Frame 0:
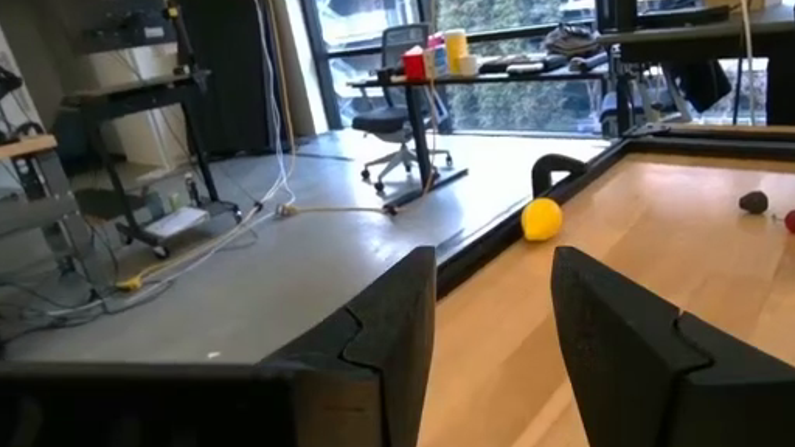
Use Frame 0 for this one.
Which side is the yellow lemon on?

Right.

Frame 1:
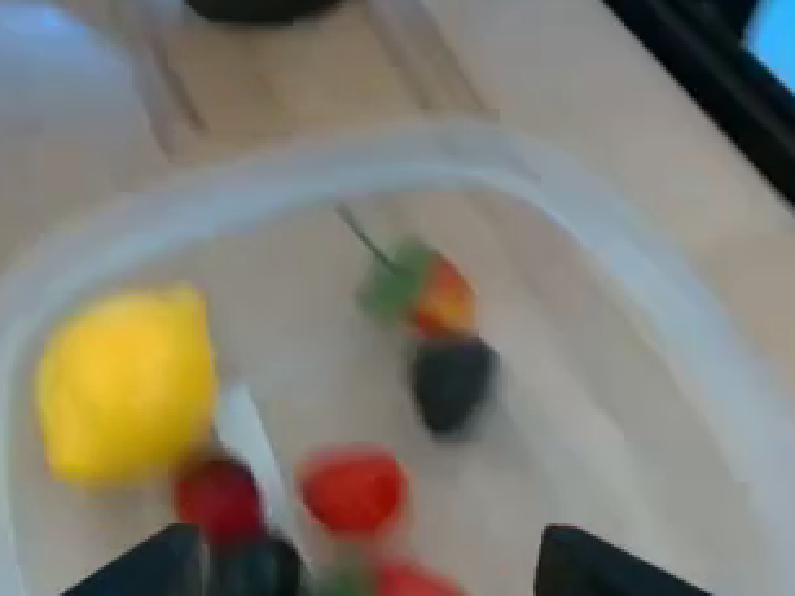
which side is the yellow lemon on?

Left.

